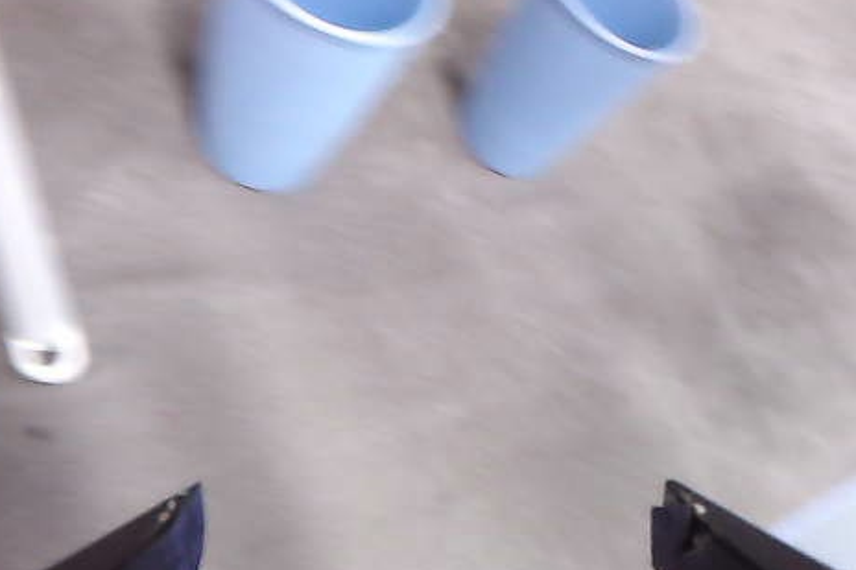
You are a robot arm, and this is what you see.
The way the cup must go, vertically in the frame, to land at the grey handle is down.
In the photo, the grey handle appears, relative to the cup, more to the left.
